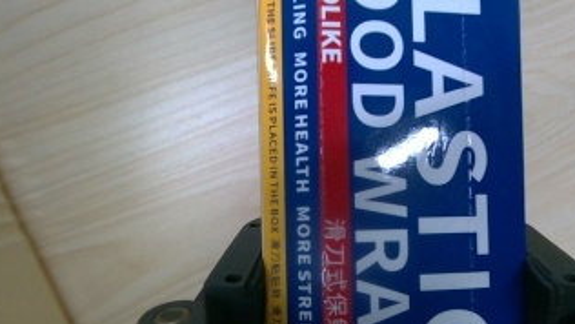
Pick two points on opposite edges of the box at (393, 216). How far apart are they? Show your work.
Physical size: about 5.4 cm
Opposite edges: (262, 220), (523, 214)
Size in the image = sqrt((523 - 262)^2 + (220 - 214)^2) = 261 px
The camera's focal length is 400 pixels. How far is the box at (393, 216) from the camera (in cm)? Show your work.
Depth = focal length * physical size / size in the image = 400 * 5.4 / 261 = 8.3 cm
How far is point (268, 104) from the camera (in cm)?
8.0
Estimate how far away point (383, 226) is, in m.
0.080
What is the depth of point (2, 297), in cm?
16.6
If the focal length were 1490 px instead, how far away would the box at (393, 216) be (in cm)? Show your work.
Depth = focal length * physical size / size in the image = 1490 * 5.4 / 261 = 30.8 cm
